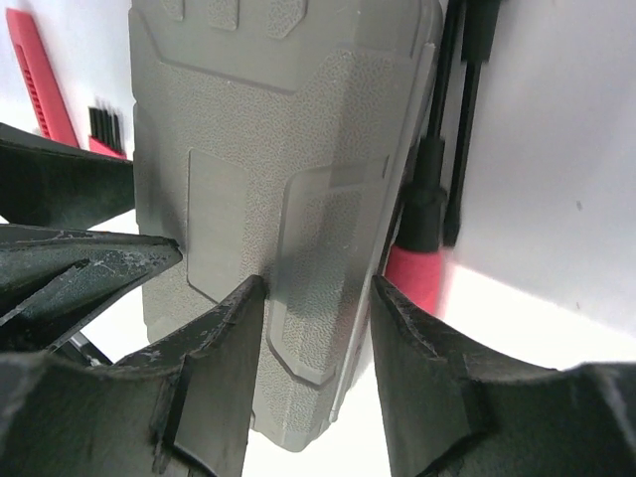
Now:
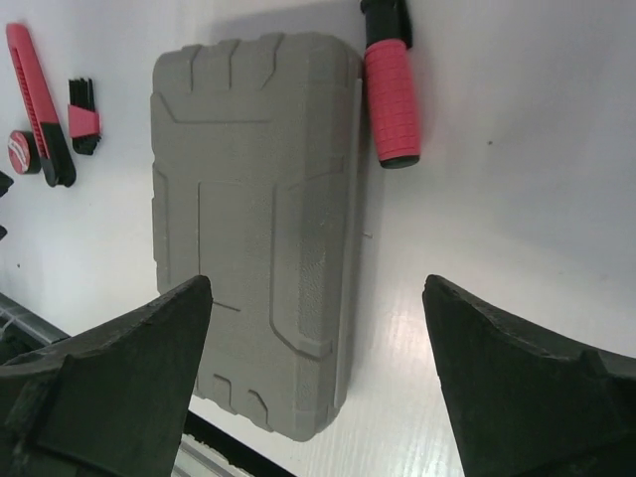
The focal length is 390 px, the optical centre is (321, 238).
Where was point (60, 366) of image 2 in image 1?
on the gripper
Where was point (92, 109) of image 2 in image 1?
[119, 150]
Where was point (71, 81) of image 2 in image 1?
[91, 108]
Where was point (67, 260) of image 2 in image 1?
hidden
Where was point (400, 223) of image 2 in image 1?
hidden
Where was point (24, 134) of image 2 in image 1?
hidden
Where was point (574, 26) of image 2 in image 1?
out of view
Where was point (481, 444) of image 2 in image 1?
on the gripper
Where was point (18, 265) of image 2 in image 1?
hidden
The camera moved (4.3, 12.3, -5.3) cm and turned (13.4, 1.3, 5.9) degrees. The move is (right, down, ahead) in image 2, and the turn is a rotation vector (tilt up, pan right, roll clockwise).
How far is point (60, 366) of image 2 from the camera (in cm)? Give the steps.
Same point in image 1: it moves with the camera, so can't triangulate
Depth by eye ≈ 6.8 cm
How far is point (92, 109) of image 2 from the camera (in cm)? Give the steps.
Same point in image 1: (119, 150)
Lens distortion: small
Corrected for the turn = (119, 150) rotated by (-13.4, -1.3, -5.9) degrees = (108, 263)
Disparity in y = 263 - 109 = 154 px
Pixels from centre = 263 - 238 = 25 px
Depth = (focal length · move down - pixels from centre · move ahead) / disparity = (390 · 12.3 - 25 · (-5.3)) / 154 = (4797 - (-132.5)) / 154 = 4929.5 / 154 = 32.0 cm
